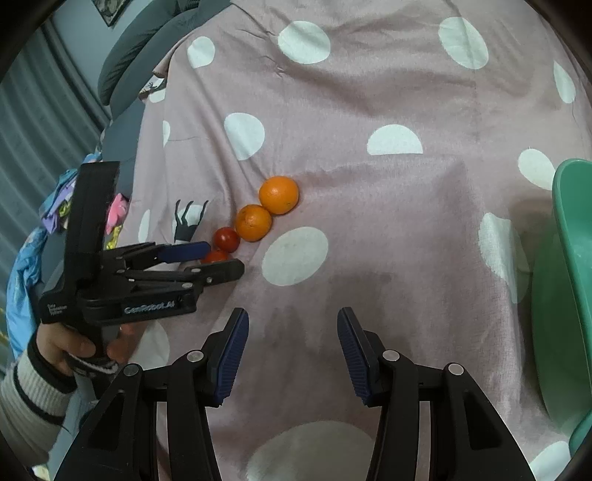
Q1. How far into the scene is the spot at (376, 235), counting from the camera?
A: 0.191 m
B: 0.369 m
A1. A

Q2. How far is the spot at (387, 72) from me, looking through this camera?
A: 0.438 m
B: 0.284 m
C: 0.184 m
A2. C

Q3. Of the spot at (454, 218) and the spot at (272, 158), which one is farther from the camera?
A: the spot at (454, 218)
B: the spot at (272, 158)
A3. B

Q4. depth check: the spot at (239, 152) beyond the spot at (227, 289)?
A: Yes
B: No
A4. A

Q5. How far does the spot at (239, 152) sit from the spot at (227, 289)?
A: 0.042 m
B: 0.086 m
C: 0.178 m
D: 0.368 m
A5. C

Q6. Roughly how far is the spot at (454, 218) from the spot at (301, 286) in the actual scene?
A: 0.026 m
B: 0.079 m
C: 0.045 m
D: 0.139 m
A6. D

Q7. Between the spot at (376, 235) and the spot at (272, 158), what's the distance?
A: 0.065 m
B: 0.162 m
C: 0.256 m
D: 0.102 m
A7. B

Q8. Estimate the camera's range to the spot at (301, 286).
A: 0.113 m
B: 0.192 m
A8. B

